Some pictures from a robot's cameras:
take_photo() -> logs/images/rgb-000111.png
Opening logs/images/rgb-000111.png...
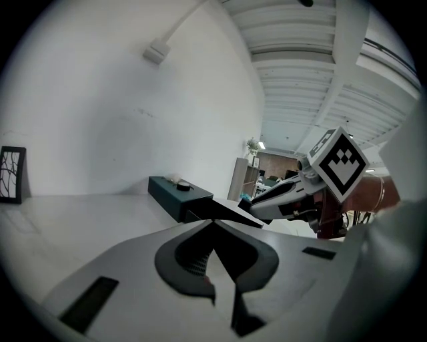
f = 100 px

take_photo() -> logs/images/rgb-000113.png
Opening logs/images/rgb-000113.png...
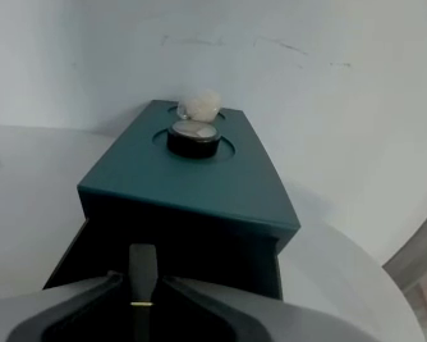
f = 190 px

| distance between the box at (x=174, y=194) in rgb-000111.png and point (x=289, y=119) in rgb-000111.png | 312.6 centimeters. |
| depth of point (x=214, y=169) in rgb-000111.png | 75.3 centimeters. |
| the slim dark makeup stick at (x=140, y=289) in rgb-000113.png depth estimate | 9.4 centimeters. |
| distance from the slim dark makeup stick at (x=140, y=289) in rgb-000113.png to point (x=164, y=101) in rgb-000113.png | 26.7 centimeters. |
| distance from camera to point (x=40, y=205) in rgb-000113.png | 14.7 centimeters. |
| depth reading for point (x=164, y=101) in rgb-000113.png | 29.0 centimeters. |
